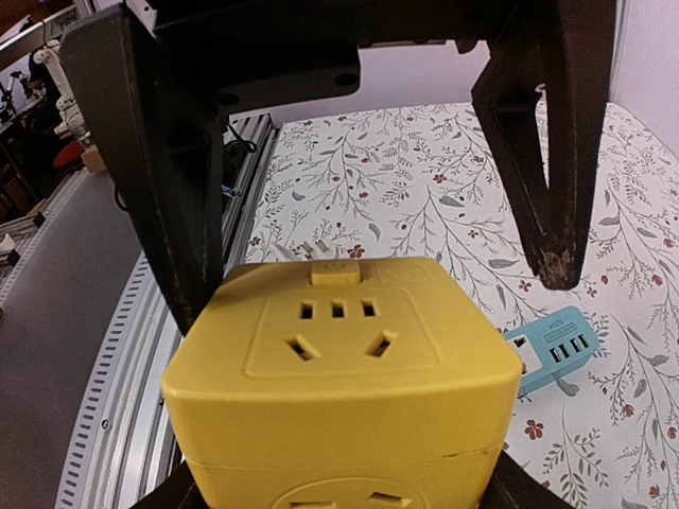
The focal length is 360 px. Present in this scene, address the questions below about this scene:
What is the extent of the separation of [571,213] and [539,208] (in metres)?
0.018

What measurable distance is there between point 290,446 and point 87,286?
0.527 meters

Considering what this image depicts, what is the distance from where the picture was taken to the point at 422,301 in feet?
0.245

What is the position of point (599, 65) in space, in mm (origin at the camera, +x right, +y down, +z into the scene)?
(57, -41, 58)

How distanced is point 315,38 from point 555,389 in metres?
0.306

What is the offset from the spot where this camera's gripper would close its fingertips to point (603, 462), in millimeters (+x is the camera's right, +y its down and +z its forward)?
(207, 115, 108)

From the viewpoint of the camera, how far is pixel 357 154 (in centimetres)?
53.4

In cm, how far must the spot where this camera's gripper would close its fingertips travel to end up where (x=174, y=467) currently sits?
26.2

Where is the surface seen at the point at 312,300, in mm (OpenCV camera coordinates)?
(-6, 10, 76)

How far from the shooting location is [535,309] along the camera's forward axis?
0.310m

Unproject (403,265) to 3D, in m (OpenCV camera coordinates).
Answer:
(0.017, 0.004, 0.096)

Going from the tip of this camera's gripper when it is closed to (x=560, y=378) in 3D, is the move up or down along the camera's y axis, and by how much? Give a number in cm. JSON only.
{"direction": "down", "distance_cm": 5.5}

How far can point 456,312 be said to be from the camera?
69mm

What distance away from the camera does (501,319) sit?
311 millimetres

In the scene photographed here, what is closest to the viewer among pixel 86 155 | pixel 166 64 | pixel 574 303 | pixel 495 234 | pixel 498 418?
pixel 498 418

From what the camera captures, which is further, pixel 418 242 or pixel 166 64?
pixel 418 242

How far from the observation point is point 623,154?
0.448 m

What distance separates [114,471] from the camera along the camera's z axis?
10.02 inches

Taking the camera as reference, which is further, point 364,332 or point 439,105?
point 439,105

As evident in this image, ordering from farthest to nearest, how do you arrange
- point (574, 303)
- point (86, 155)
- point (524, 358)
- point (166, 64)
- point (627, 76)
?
point (86, 155)
point (627, 76)
point (574, 303)
point (524, 358)
point (166, 64)

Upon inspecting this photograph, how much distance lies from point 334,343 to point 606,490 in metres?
0.296

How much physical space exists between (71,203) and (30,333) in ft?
1.142

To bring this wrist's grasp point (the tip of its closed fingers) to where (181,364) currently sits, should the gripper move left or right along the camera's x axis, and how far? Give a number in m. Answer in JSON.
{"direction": "left", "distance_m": 0.027}

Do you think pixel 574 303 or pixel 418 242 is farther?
pixel 418 242

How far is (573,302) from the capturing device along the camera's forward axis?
1.000 feet

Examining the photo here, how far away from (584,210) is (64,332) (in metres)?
0.545

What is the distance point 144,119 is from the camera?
2.37 inches
